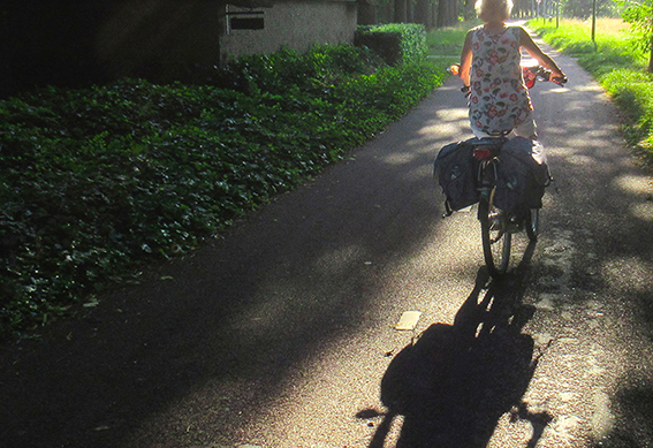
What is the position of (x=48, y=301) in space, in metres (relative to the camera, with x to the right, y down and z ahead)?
(-1.77, 0.48, 6.17)

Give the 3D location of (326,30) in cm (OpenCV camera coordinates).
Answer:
(2, -543, 2556)

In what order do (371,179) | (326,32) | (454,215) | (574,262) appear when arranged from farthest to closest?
1. (326,32)
2. (371,179)
3. (454,215)
4. (574,262)

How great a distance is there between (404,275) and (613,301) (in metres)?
1.51

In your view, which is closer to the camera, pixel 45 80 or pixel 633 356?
pixel 633 356

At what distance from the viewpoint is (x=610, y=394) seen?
4.53 m

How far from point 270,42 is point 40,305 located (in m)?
16.2

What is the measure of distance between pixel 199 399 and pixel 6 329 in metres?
1.64

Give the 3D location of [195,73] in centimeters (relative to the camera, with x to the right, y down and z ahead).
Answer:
(-228, -267, 1626)

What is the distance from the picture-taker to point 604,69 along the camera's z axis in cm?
2607

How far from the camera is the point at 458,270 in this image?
678cm

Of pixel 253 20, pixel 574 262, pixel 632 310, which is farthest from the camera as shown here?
pixel 253 20

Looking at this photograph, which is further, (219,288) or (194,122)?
(194,122)

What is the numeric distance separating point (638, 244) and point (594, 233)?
48 centimetres

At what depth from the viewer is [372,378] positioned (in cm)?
485

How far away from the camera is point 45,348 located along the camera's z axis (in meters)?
5.52

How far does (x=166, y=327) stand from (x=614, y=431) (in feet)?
9.15

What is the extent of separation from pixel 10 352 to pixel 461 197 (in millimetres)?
3020

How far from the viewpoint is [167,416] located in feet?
14.9

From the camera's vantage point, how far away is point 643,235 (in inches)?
298

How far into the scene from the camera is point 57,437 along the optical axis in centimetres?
439

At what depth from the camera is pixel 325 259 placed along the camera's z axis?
282 inches

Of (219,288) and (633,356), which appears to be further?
(219,288)
